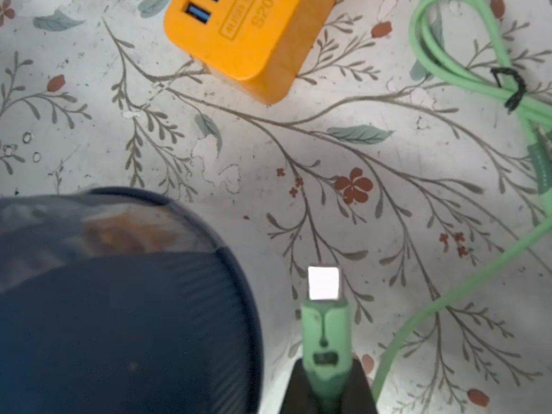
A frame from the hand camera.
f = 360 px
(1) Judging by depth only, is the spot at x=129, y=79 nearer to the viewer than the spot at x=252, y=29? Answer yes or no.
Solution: No.
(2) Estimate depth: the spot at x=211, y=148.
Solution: Around 17.6 cm.
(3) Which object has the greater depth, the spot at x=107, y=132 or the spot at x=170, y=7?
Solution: The spot at x=107, y=132.
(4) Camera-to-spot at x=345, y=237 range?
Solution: Around 15.6 cm.
